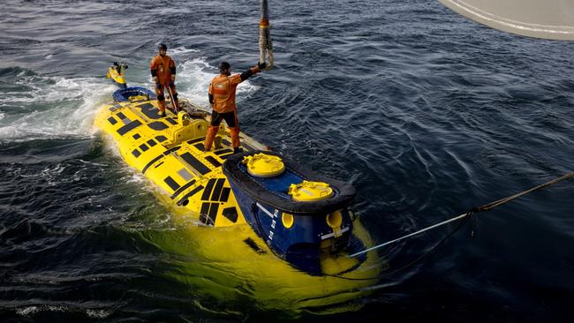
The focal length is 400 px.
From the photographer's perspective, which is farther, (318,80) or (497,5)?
(318,80)

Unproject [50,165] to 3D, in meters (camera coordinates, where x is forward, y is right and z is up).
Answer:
(10.05, -6.00, -0.10)

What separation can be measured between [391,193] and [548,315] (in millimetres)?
3736

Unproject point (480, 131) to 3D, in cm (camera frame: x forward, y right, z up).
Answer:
(1145, 560, 88)

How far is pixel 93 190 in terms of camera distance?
8953 mm

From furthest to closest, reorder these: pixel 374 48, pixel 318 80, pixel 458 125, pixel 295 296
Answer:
pixel 374 48, pixel 318 80, pixel 458 125, pixel 295 296

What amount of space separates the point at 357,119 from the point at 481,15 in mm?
10901

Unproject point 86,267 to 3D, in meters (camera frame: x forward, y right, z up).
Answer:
(6.85, -3.48, -1.84)

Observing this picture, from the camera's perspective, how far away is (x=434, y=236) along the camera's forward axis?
7.50 metres

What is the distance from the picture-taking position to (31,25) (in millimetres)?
24609

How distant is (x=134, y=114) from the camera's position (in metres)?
10.2

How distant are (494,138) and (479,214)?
3891mm

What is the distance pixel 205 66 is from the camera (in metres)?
17.6

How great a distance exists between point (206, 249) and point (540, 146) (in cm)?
914

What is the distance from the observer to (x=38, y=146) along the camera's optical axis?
11.1m

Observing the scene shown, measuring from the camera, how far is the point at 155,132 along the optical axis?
362 inches

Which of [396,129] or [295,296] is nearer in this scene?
[295,296]

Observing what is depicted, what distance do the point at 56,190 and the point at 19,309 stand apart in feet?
12.0

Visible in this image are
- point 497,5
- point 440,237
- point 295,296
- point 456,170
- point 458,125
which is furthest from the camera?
point 458,125

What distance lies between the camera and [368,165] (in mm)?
9992

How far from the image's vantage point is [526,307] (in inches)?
234

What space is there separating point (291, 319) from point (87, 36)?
72.1 ft
